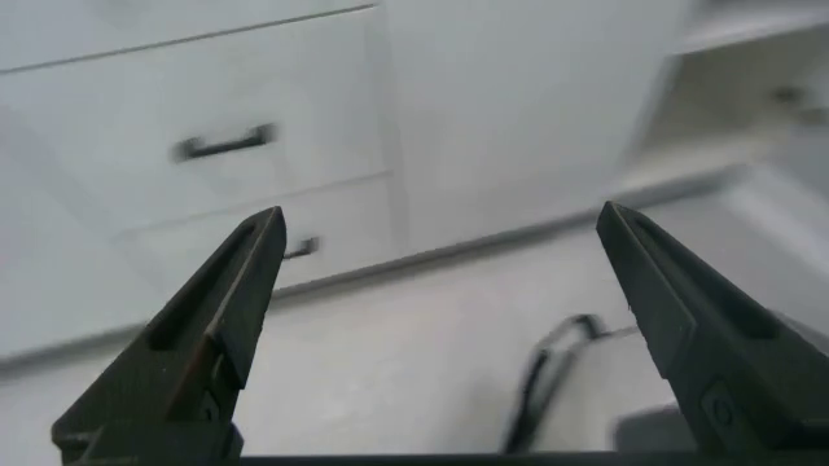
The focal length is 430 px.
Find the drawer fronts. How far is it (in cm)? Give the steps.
Position in the image: (196, 154)
Edge pixels: (28, 159), (374, 96)
Size in the image = √((374 - 28)² + (159 - 96)²) = 352 px
Actual size ≈ 36.1 cm
Depth = focal length × actual size / size in the image = 430 × 36.1 / 352 = 44.1 cm
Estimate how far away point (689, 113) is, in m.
0.908
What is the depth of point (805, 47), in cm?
71.3
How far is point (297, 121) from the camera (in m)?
0.478
